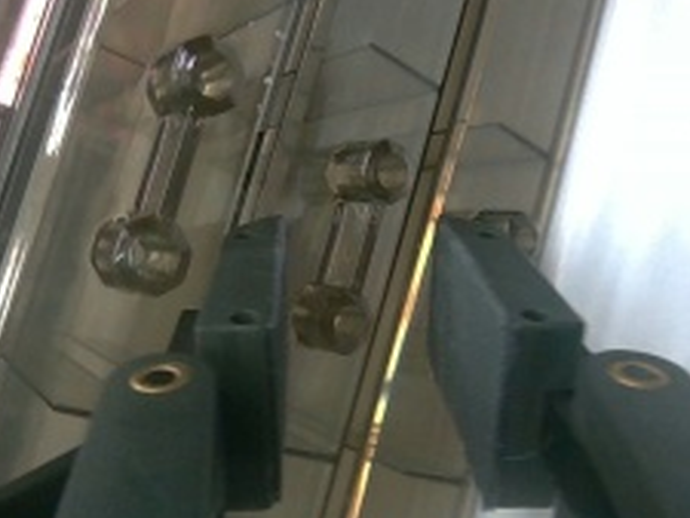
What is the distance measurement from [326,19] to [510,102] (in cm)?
4.5

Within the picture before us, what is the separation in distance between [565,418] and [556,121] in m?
0.09

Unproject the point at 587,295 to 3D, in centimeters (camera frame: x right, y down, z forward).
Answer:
(4.8, 0.8, 13.6)

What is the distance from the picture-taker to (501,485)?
0.265 feet

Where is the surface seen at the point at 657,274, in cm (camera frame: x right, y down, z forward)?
(5.8, 0.3, 12.6)

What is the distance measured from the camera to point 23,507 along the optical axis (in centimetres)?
6.1

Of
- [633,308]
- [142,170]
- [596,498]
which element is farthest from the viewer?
[633,308]

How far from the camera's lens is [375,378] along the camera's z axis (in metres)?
0.12

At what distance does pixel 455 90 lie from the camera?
0.418 feet

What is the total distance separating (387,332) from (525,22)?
0.07m

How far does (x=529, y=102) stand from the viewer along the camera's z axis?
0.14m

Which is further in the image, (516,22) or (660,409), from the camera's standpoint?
(516,22)

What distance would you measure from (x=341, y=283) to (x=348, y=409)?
0.93 inches

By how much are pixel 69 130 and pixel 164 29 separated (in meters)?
0.02

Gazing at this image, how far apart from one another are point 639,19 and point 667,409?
109mm

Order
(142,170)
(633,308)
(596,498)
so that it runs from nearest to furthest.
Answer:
(596,498)
(142,170)
(633,308)

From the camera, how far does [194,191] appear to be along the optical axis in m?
0.09

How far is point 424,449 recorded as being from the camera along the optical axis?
0.413ft

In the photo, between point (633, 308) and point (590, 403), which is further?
point (633, 308)

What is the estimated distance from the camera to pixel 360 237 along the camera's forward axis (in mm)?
111

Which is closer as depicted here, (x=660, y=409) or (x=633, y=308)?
(x=660, y=409)

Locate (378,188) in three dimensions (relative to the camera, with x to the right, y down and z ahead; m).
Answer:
(0.005, -0.012, 0.112)

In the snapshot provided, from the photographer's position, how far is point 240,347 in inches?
2.82
